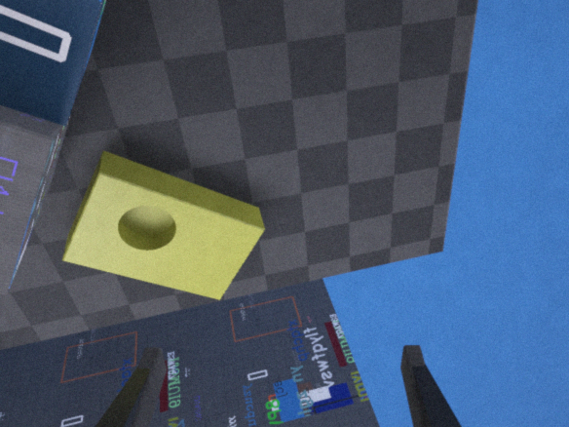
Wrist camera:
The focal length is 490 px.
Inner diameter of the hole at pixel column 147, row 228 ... 2.1 centimeters
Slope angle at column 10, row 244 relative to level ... 23°
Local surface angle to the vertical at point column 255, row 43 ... 90°
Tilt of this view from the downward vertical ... 37°
